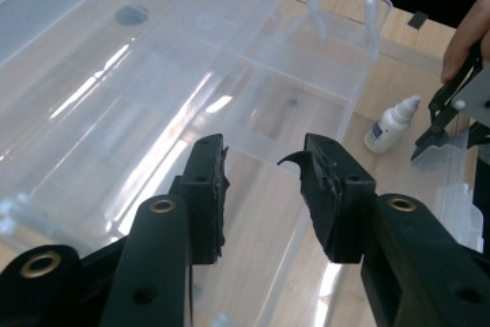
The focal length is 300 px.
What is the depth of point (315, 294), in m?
0.278
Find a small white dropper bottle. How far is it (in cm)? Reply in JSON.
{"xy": [389, 126], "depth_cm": 31.1}
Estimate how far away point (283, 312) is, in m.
0.269
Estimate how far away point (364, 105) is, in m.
0.392
